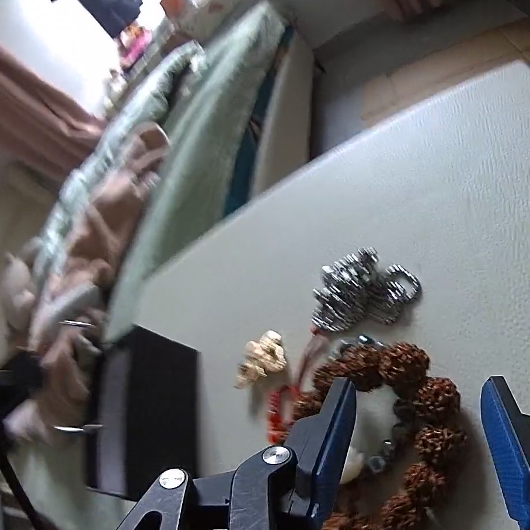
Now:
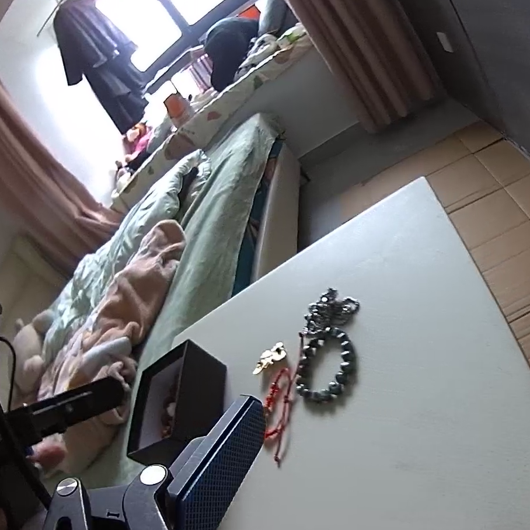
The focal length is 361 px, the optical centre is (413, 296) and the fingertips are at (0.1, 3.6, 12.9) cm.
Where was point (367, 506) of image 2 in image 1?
out of view
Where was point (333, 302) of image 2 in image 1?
[370, 277]
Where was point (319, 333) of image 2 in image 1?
[346, 333]
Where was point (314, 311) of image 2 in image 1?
[334, 291]
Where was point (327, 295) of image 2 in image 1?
[358, 263]
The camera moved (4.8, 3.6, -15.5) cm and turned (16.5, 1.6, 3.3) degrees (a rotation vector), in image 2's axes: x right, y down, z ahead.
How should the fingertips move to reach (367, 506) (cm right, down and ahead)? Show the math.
Same point in image 1: out of view, so can't triangulate
Depth by eye ≈ 20.1 cm
Right of the camera ≈ -2.9 cm
Down from the camera ≈ 13.5 cm
From the fingertips = (right, down, depth) − fingertips = (-2.9, 13.5, 20.1) − (0.1, 3.6, 12.9) = (-3.0, 9.9, 7.2) cm
Is that point where the fingertips would close? no
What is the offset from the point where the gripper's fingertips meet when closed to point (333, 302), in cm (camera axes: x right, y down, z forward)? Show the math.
Same point in image 1: (370, 277)
Lens distortion: small
With the camera's turn undone = (370, 277) rotated by (-16.5, -1.6, -3.3) degrees = (360, 386)
Disparity in y = 386 − 302 = 84 px
Pixels from centre = 386 − 296 = 90 px
Depth = (focal length × move down − pixels from centre × move ahead) / disparity = (361 × 3.6 − 90 × (-15.5)) / 84 = (1299.6 − (-1395)) / 84 = 2694.6 / 84 = 32.1 cm
Right of the camera = (x − centre x) × depth / focal length = (333 − 413) × 32.1 / 361 = -7.1 cm
Down from the camera = (y − centre y) × depth / focal length = (302 − 296) × 32.1 / 361 = 0.5 cm
From the fingertips = (right, down, depth) − fingertips = (-7.1, 0.5, 32.1) − (0.1, 3.6, 12.9) = (-7.2, -3.1, 19.2) cm
Is that point where the fingertips would close? no
